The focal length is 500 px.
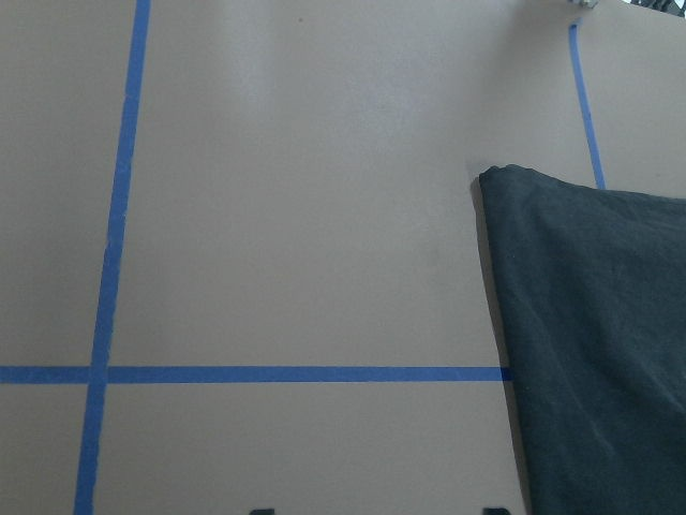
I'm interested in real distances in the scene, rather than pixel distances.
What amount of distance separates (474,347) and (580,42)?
1.141 feet

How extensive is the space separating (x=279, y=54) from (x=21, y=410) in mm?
301

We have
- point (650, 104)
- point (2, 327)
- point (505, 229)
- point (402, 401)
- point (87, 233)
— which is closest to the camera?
point (2, 327)

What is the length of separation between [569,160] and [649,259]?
0.111m

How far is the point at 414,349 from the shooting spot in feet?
1.156

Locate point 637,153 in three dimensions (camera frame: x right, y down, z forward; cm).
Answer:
(28.3, -10.3, 48.0)

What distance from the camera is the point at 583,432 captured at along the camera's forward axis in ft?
1.197

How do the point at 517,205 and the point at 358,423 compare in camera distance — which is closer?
the point at 358,423

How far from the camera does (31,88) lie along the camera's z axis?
328 millimetres

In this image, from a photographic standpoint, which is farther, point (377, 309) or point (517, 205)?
point (517, 205)

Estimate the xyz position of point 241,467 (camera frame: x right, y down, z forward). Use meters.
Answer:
(-0.061, 0.123, 0.298)

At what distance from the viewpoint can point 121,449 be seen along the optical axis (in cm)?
28.2

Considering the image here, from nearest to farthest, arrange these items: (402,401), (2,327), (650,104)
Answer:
(2,327) < (402,401) < (650,104)

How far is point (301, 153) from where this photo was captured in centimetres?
37.3

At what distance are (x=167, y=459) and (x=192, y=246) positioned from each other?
0.131 metres

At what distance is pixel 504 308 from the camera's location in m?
0.380

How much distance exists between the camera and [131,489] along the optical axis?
278mm

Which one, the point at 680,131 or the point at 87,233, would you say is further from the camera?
the point at 680,131

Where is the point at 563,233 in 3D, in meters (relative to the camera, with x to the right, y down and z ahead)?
(0.184, -0.023, 0.417)

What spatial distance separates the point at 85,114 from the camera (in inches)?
13.14

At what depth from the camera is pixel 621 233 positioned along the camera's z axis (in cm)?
43.8

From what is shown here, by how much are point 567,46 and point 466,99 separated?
0.490 ft

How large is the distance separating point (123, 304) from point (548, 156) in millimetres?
366
